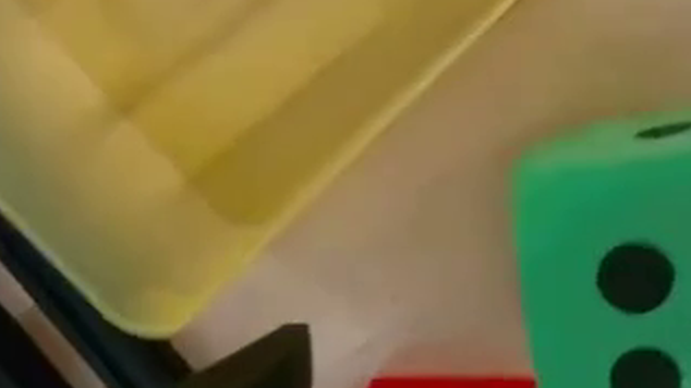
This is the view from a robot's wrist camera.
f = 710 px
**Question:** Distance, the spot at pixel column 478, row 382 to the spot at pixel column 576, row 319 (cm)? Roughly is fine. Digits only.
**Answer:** 10

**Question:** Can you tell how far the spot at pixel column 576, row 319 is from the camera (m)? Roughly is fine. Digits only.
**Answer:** 0.16

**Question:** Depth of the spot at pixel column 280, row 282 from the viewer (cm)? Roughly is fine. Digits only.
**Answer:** 27

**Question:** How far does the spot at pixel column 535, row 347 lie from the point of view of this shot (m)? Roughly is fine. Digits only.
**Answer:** 0.16

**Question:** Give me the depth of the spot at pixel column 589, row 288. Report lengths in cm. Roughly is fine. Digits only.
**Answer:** 15

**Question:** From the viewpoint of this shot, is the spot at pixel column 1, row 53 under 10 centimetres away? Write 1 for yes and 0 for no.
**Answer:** 0

